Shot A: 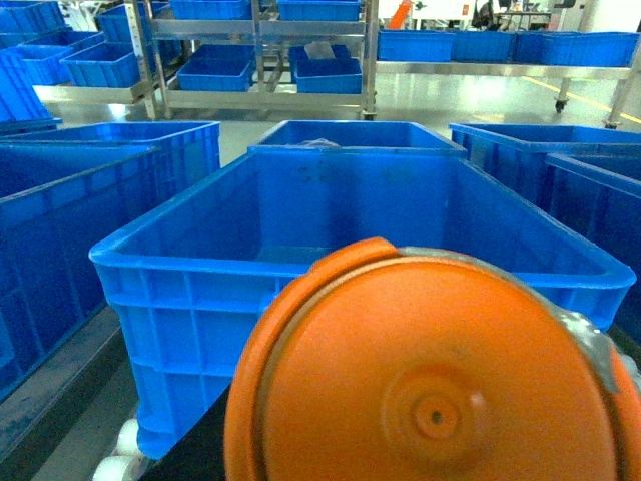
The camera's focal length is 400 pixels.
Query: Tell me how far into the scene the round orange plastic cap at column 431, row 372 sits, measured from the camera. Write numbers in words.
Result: Seven centimetres
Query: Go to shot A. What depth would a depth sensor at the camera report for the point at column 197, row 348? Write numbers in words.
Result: Twenty-five centimetres
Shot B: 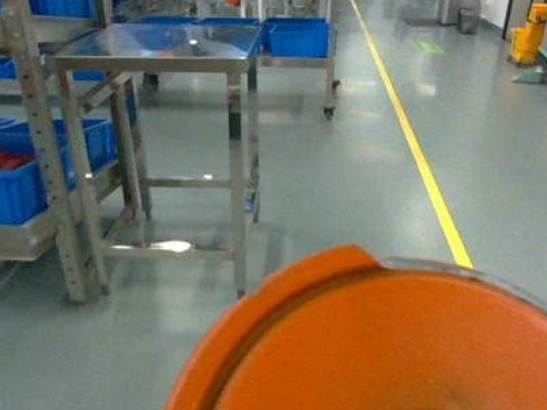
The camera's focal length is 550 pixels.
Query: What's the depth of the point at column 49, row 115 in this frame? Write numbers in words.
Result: One hundred fifty-six centimetres
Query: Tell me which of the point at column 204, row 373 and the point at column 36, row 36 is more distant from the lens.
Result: The point at column 36, row 36
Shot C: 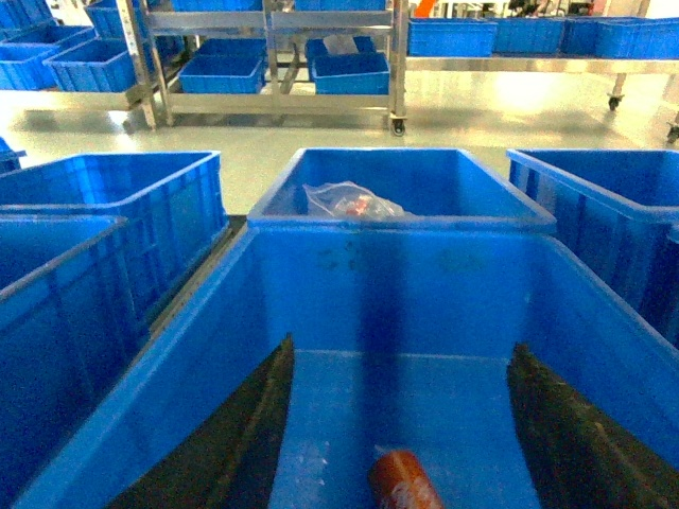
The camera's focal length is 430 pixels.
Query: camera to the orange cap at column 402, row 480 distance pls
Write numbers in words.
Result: Thirty-one centimetres
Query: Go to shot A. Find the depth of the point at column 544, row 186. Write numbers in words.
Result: Sixty-four centimetres
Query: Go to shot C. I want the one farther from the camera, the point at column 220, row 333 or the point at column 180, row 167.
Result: The point at column 180, row 167
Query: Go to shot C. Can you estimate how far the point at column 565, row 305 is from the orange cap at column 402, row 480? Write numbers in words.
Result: Twenty-one centimetres
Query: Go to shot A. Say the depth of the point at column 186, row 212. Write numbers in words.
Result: Thirty-six centimetres
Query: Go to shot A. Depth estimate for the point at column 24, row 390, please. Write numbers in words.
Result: Thirty-three centimetres
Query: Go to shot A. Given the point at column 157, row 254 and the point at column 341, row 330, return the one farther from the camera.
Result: The point at column 157, row 254
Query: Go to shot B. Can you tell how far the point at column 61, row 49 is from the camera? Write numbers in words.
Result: One hundred sixty-one centimetres
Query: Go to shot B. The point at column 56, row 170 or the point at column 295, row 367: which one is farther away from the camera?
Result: The point at column 56, row 170
